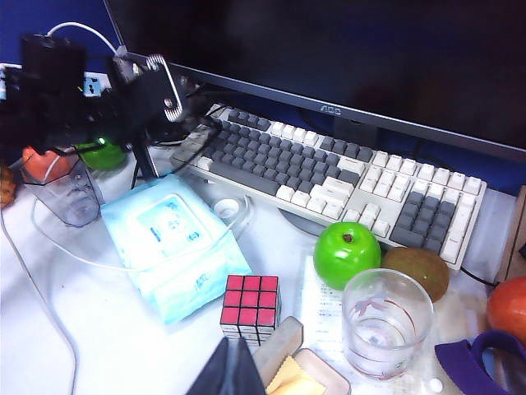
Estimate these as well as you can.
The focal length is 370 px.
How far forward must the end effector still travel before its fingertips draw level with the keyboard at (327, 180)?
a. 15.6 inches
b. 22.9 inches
a.
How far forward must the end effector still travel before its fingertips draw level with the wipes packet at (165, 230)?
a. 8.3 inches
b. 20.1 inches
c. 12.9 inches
c.
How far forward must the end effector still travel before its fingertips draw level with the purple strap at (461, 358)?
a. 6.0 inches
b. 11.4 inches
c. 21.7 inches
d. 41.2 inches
a.
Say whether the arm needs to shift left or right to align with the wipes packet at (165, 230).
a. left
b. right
a.
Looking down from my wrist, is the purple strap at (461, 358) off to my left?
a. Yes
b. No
b.
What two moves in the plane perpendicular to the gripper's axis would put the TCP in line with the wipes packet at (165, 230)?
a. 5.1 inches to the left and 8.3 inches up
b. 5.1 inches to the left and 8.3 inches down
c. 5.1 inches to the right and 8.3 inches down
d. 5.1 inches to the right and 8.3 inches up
b.
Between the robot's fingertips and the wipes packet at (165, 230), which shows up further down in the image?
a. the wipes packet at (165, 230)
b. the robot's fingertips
b.
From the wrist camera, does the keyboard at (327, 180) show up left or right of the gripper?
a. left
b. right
b.
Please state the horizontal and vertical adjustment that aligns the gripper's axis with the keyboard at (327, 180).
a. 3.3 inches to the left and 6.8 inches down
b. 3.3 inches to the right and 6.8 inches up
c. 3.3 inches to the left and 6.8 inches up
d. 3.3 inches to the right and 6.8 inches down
d.
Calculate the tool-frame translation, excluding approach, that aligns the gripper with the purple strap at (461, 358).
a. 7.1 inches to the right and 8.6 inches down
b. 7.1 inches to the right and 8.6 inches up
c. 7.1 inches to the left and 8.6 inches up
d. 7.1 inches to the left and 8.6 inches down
a.
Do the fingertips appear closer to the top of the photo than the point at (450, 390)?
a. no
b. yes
b.
